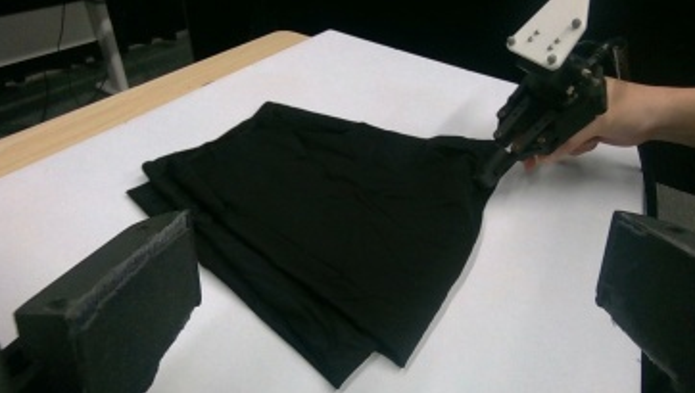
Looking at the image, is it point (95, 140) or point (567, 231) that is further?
point (95, 140)

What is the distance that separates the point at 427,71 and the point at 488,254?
14.26 inches

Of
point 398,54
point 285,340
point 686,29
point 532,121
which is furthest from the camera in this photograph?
point 686,29

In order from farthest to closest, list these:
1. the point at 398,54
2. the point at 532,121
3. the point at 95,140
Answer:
the point at 398,54, the point at 95,140, the point at 532,121

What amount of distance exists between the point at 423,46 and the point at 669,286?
4.365ft

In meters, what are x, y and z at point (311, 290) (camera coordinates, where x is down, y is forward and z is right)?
(0.063, 0.280, -0.024)

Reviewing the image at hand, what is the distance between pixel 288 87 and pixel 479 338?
389 mm

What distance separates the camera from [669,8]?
3.064 feet

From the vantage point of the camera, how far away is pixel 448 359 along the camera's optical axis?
0.26 m

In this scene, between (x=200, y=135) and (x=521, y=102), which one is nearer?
(x=521, y=102)

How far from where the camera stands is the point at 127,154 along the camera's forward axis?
1.317 ft

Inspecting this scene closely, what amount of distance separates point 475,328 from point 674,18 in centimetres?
107.3

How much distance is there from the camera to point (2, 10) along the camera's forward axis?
138.7cm

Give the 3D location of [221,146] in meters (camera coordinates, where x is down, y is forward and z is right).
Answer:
(-0.047, 0.397, -0.119)

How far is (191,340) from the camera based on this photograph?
0.26 m

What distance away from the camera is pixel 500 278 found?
0.31 m

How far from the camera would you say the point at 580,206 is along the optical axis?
38.8 cm

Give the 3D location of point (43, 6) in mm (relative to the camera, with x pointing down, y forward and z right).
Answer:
(-665, 1471, -1062)

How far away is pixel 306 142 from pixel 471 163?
163mm

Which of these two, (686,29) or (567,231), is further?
(686,29)

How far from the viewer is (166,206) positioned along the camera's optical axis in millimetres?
344

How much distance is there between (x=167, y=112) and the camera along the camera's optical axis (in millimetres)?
465

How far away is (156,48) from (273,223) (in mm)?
2292
